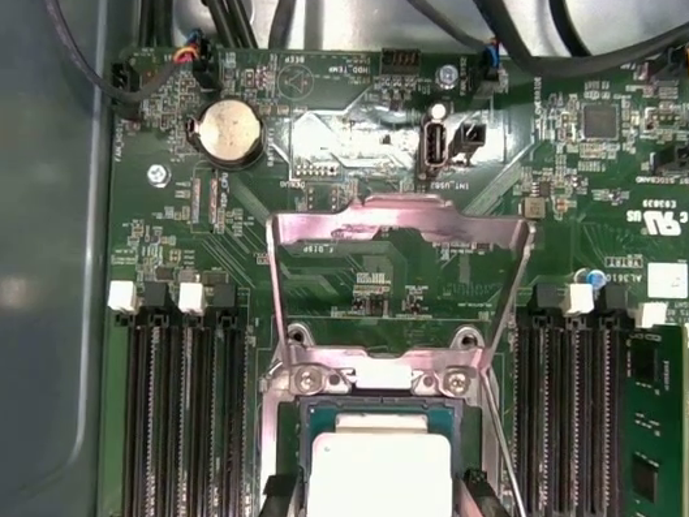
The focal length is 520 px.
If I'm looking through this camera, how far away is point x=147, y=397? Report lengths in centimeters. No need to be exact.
16 centimeters
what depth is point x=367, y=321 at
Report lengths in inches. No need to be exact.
7 inches
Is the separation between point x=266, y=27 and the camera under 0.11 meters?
no
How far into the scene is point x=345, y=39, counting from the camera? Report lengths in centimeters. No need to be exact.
19 centimeters
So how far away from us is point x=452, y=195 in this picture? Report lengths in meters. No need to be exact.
0.17 meters
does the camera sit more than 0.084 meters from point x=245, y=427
yes
